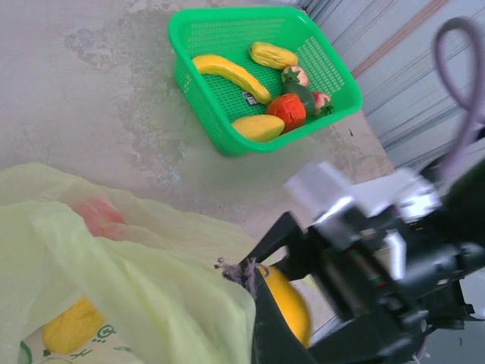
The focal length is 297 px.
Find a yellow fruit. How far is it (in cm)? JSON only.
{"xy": [72, 327], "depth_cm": 27.7}
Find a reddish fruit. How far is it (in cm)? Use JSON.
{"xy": [99, 216], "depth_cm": 34.2}
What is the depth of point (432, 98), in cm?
70.5
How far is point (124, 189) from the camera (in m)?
0.41
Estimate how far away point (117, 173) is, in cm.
41.1
